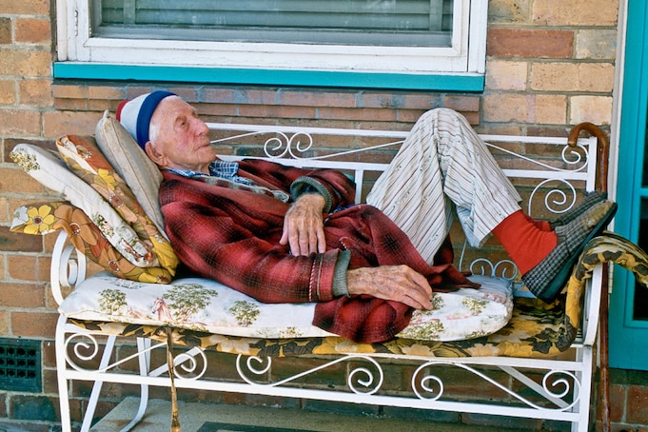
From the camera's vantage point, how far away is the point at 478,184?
2372mm

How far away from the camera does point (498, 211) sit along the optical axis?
2.33 meters

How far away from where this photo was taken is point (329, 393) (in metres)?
2.26

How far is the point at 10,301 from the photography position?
3.09 metres

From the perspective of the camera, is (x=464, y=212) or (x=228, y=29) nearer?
(x=464, y=212)

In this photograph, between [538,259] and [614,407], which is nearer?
[538,259]

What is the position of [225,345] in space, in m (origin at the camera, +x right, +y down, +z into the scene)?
(-0.25, 0.33, 2.20)

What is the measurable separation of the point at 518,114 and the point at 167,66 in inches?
47.3

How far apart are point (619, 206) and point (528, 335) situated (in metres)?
0.90

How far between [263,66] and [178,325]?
1.10m

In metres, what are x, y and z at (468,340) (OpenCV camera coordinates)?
(0.36, 0.31, 2.11)

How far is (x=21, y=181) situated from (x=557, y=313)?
1881 mm

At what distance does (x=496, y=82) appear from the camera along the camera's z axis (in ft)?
9.04

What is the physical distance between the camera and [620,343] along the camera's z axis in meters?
2.84

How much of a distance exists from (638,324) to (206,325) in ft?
4.92

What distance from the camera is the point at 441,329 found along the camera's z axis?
2096 mm

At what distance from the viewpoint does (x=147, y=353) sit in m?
2.93

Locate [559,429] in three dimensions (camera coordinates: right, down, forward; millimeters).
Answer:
(780, 707, 2791)

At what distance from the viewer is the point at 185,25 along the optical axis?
10.2 feet

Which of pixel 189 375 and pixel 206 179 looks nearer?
pixel 206 179

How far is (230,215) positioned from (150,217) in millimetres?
219
